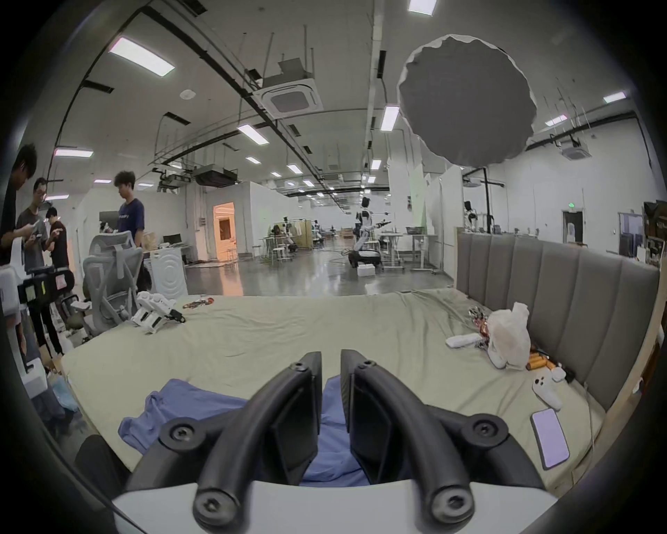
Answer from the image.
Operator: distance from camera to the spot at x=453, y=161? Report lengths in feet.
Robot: 3.3
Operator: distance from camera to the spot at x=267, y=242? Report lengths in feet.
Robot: 21.9
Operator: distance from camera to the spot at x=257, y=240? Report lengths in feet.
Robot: 22.9
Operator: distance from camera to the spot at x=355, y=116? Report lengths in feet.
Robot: 18.3
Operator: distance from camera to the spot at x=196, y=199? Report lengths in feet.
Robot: 20.4
